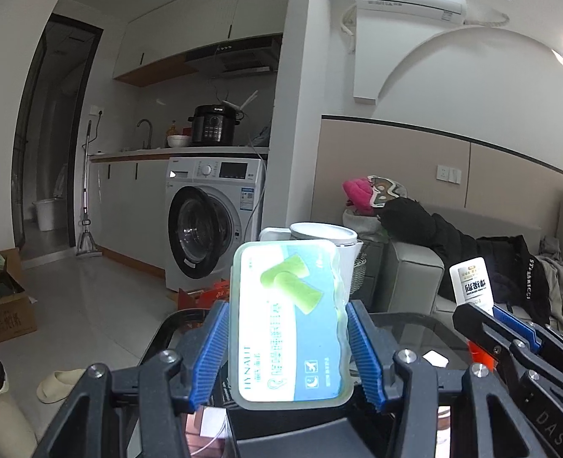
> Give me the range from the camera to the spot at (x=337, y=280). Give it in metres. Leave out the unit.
0.117
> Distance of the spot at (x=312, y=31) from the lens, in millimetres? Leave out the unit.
1143
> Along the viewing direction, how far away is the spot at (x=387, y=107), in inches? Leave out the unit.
59.0
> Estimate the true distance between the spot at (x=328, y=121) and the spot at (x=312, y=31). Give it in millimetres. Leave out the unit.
638
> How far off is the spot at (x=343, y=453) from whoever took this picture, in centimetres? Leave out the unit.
22.0
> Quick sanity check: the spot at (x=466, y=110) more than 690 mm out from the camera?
yes
